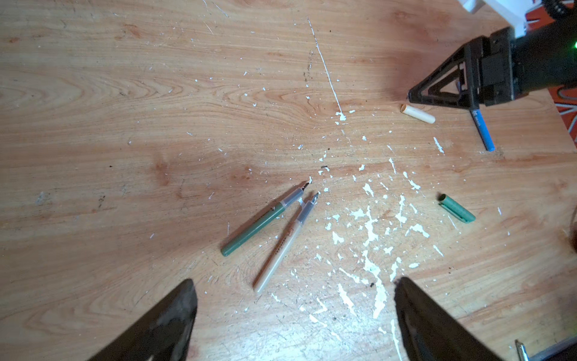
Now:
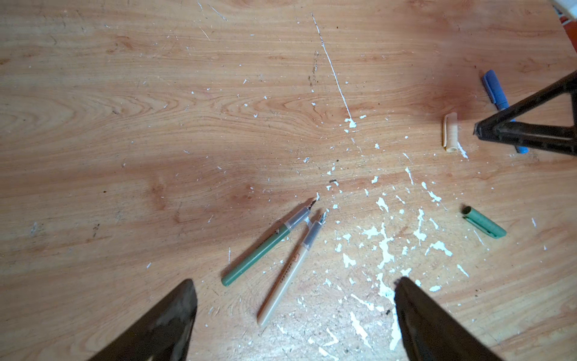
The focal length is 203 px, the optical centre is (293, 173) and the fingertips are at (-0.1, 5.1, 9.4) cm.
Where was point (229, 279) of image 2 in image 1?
[227, 251]
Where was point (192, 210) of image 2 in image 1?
[194, 187]
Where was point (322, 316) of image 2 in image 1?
[313, 286]
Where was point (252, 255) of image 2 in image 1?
[249, 230]
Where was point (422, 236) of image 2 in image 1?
[403, 219]
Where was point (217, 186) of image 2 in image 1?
[218, 167]
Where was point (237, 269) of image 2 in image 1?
[235, 242]
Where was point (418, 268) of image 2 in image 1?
[399, 247]
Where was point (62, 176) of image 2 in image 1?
[68, 150]
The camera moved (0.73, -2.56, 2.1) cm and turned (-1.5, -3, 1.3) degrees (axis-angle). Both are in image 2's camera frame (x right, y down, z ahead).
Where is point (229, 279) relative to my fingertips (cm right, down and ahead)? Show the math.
Same point in image 1: (227, 251)
Lens distortion: small
With the camera's turn undone = (227, 251) rotated by (1.5, 3, -1.3) degrees = (241, 245)
Parallax in y = 245 - 279 = -34 px
Pixels from centre = 245 - 173 = 72 px
Depth = (focal length * move down - pixels from centre * move ahead) / parallax = (203 * (-2.56) - 72 * 2.1) / (-34) = (-519.68 - 151.2) / (-34) = -670.88 / (-34) = 19.7 cm
Right of the camera ~ -6.2 cm
Down from the camera ~ 9.7 cm
From the fingertips = (right, down, depth) - fingertips = (-6.2, 9.7, 19.7) - (-0.1, 5.1, 9.4) = (-6.1, 4.6, 10.3) cm
Is that point where the fingertips would close? no
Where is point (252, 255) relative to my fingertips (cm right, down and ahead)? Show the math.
Same point in image 1: (249, 230)
Lens distortion: small
With the camera's turn undone = (249, 230) rotated by (1.5, 3, -1.3) degrees = (261, 225)
Parallax in y = 225 - 255 = -30 px
Pixels from centre = 225 - 173 = 52 px
Depth = (focal length * move down - pixels from centre * move ahead) / parallax = (203 * (-2.56) - 52 * 2.1) / (-30) = (-519.68 - 109.2) / (-30) = -628.88 / (-30) = 21.0 cm
Right of the camera ~ -4.2 cm
Down from the camera ~ 8.0 cm
From the fingertips = (right, down, depth) - fingertips = (-4.2, 8.0, 21.0) - (-0.1, 5.1, 9.4) = (-4.1, 2.9, 11.6) cm
Is that point where the fingertips would close? no
